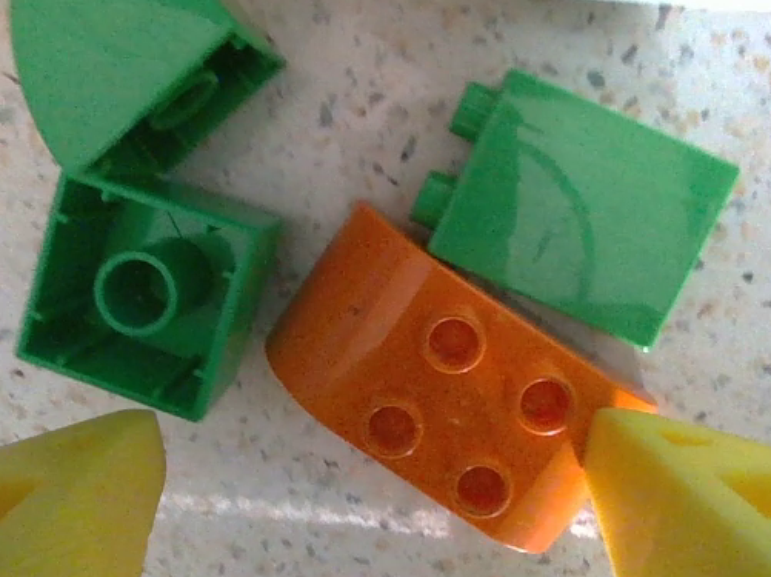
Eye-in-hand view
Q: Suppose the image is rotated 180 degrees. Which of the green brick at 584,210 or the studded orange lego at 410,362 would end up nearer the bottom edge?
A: the green brick
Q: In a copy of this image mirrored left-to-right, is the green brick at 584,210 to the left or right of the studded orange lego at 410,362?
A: left
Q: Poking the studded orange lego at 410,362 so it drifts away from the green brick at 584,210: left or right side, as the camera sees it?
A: right
